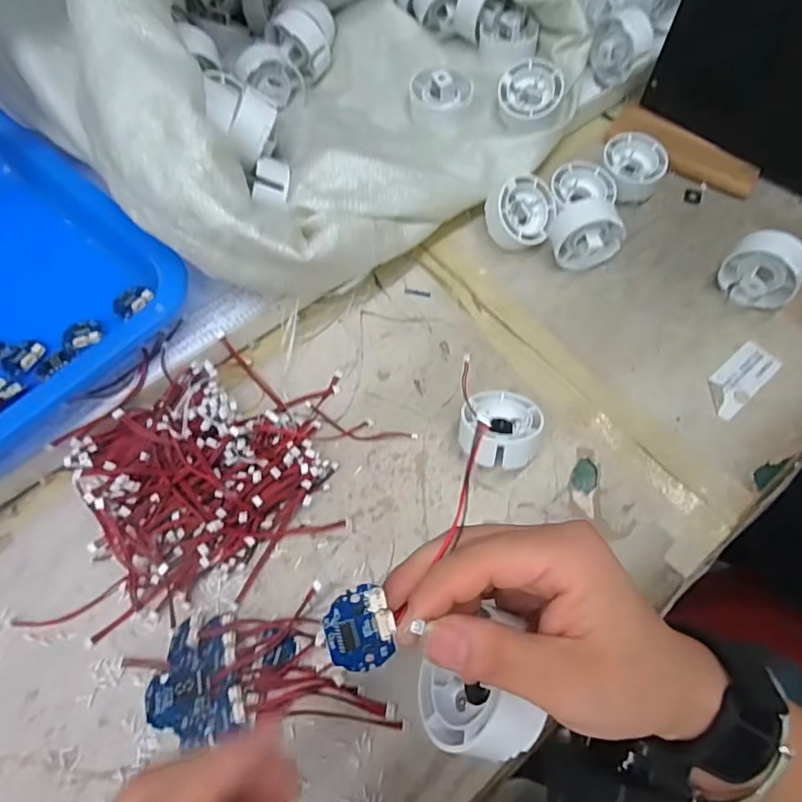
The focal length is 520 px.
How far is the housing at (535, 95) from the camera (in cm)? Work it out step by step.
Edges: (531, 58), (531, 131)
True span ≈ 6.2 cm
Apparent span = 131 − 58 = 73 px
Depth = focal length × true span ÷ apparent span = 520 × 6.2 ÷ 73 = 44.2 cm
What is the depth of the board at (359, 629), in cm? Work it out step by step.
Edges: (360, 584), (360, 674)
True span ≈ 3.0 cm
Apparent span = 674 − 584 = 90 px
Depth = focal length × true span ÷ apparent span = 520 × 3.0 ÷ 90 = 17.3 cm
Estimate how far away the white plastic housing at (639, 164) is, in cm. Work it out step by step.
Edges: (634, 132), (634, 204)
True span ≈ 6.2 cm
Apparent span = 204 − 132 = 72 px
Depth = focal length × true span ÷ apparent span = 520 × 6.2 ÷ 72 = 44.8 cm
